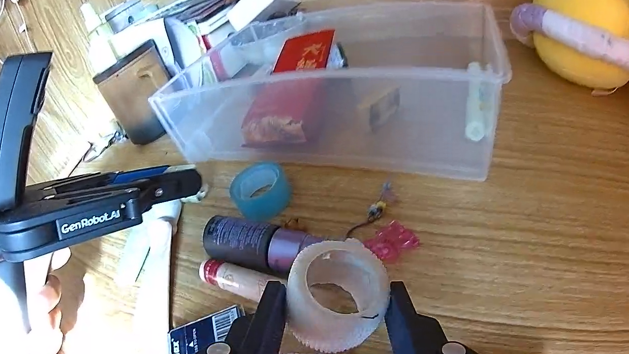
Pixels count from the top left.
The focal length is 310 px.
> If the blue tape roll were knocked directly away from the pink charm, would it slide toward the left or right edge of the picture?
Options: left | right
left
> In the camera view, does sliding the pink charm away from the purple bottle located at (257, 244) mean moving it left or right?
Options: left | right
right
